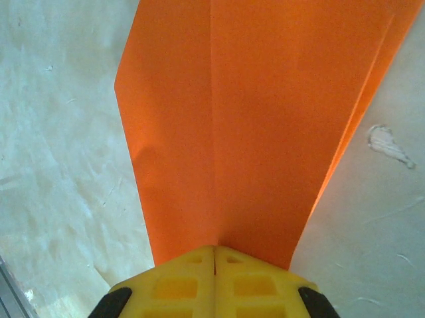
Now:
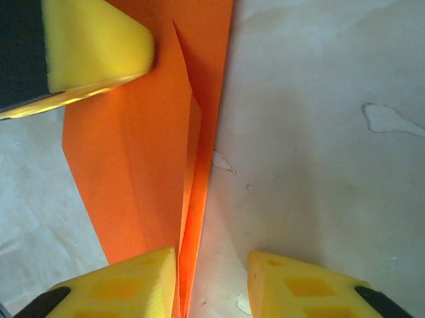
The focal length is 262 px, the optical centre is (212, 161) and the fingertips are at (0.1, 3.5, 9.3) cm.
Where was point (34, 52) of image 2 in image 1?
out of view
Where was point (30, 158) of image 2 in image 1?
[64, 88]
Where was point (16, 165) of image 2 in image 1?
[42, 94]
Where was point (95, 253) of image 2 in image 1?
[131, 222]
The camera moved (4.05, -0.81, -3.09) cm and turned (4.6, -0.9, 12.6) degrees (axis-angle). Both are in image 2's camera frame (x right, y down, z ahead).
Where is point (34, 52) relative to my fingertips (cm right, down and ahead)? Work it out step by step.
In image 1: out of view, so can't triangulate
Depth by eye ≈ 7.5 cm
Right of the camera = (x − centre x) × depth ÷ focal length = (34 − 212) × 7.5 ÷ 262 = -5.1 cm
Down from the camera = (y − centre y) × depth ÷ focal length = (52 − 161) × 7.5 ÷ 262 = -3.1 cm
Offset = (right, down, depth) − fingertips = (-5.1, -3.1, 7.5) − (0.1, 3.5, 9.3) = (-5.2, -6.6, -1.8) cm
If I closed now, would that point be between the fingertips? no
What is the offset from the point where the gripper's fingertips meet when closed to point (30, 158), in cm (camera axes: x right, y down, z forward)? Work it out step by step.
In image 1: (64, 88)
Lens distortion: small
With the camera's turn undone = (64, 88) rotated by (-4.6, 0.9, -12.6) degrees = (62, 143)
Disparity in x = 62 − 30 = 32 px
Pixels from centre = 62 − 212 = -150 px
Depth = (focal length × move right − pixels from centre × move ahead) ÷ disparity = (262 × 4.05 − (-150) × (-3.09)) ÷ 32 = (1061.1 − 463.5) ÷ 32 = 597.6 ÷ 32 = 18.7 cm
Right of the camera ≈ -13.2 cm
Down from the camera ≈ -0.3 cm
Offset = (right, down, depth) − fingertips = (-13.2, -0.3, 18.7) − (0.1, 3.5, 9.3) = (-13.3, -3.8, 9.4) cm
If I closed now, would that point be between the fingertips? no
